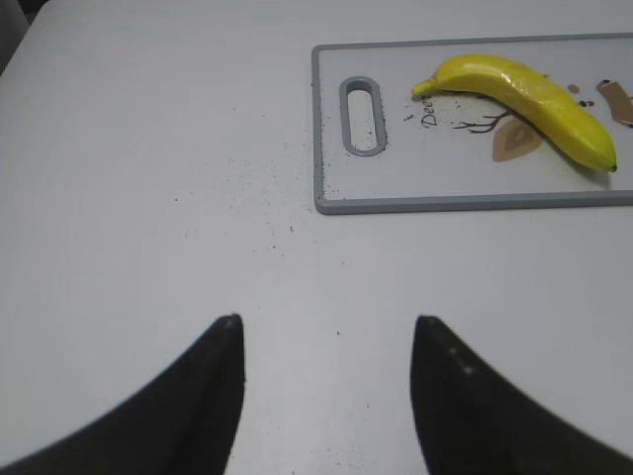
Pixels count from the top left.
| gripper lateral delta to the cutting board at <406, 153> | 7.5 cm to the right |
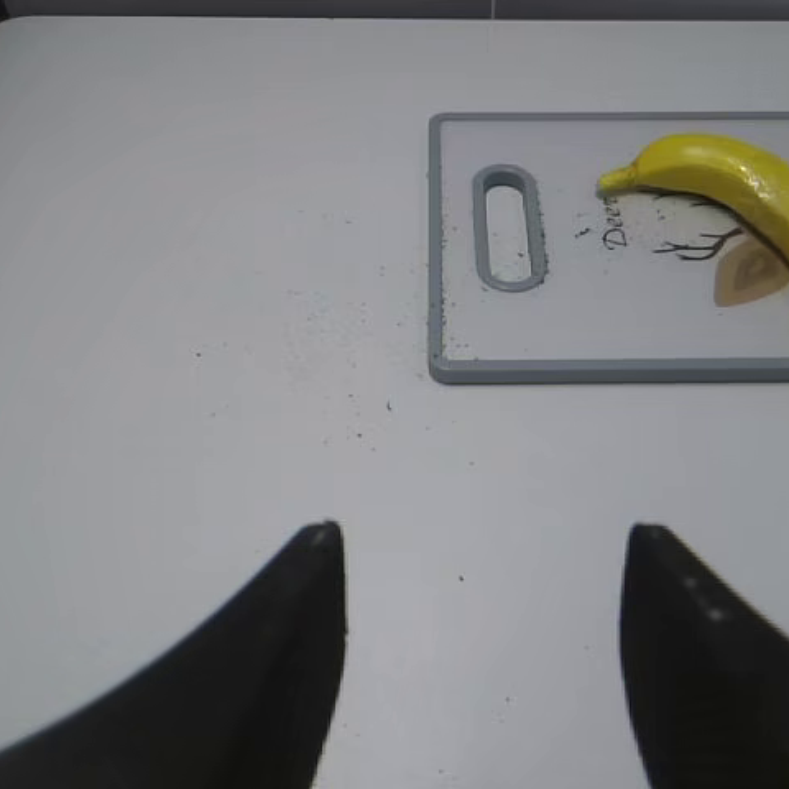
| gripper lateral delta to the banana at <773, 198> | 16.6 cm to the right |
